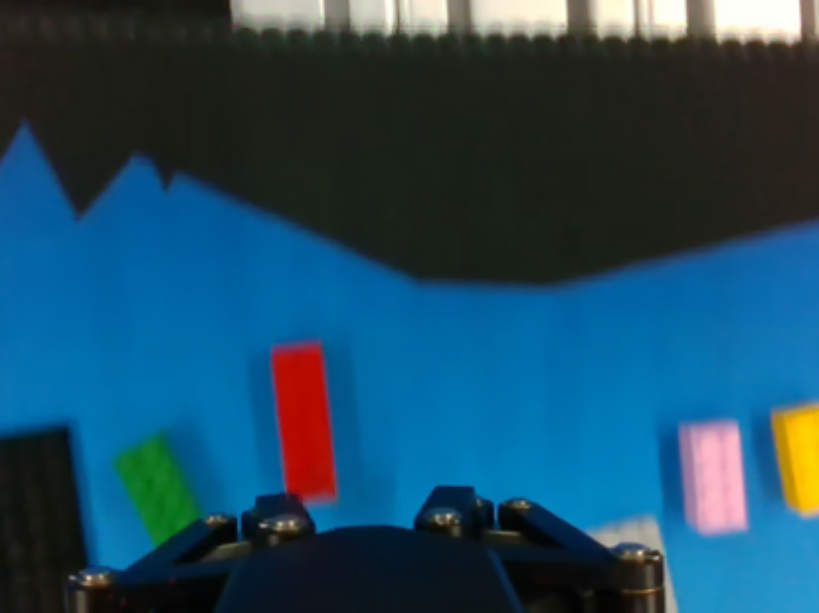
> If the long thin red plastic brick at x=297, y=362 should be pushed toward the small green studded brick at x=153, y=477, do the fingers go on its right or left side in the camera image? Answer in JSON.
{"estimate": "right"}
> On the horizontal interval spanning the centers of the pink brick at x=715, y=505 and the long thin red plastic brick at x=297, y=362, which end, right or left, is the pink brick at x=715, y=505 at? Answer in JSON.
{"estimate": "right"}
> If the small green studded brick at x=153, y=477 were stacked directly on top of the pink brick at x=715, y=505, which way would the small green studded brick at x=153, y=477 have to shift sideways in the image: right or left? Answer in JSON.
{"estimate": "right"}
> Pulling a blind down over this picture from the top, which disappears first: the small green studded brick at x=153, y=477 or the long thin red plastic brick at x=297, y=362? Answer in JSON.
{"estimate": "the long thin red plastic brick"}
